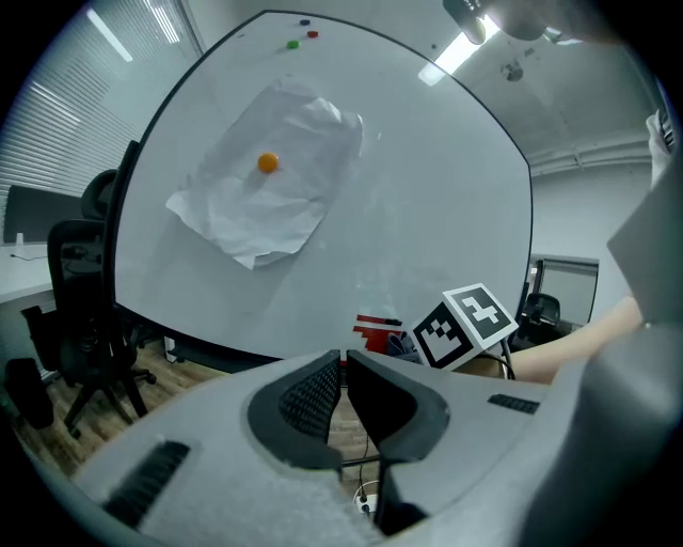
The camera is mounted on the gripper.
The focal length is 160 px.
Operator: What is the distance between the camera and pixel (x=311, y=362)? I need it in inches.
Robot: 3.4 in
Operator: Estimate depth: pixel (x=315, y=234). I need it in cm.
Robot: 23.0 cm
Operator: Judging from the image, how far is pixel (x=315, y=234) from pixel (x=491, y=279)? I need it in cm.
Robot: 48.3 cm
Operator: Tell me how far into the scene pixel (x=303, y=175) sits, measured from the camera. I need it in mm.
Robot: 211 mm
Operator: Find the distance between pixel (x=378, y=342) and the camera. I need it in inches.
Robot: 11.2 in
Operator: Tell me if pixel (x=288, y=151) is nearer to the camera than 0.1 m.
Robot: no
